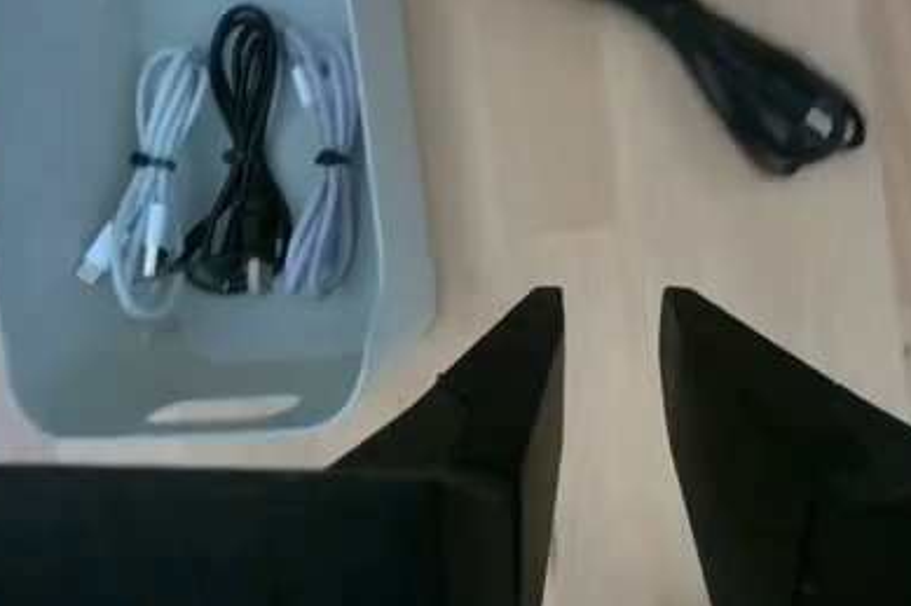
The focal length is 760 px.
### teleop check: sideways distance from claw to the pale grey tray seen at (375,50) in inches? Answer in a sentence.
It comes to 2.7 in left.

### Distance the end effector must still advance to draw even with the pale grey tray seen at (375,50) in inches? Tell me briefly.
7.0 in ahead.

### To point my fingers straight at the pale grey tray seen at (375,50), up or down in my image? Answer in a sentence.
Head up to aim at the pale grey tray seen at (375,50).

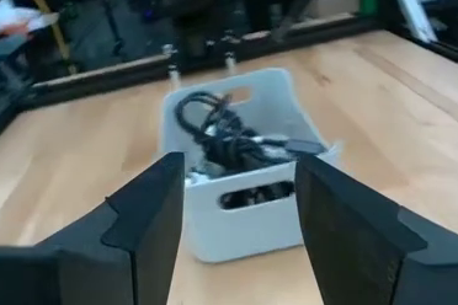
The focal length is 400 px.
### teleop check: sideways distance from claw to the tray seen at (281,215) in inches? Answer in a sentence.
It comes to 1.9 in right.

### Distance the end effector must still advance to draw even with the tray seen at (281,215) in inches? Tell me briefly.
6.3 in ahead.

### To point my fingers straight at the tray seen at (281,215), up or down in my image? Answer in a sentence.
Head down to aim at the tray seen at (281,215).

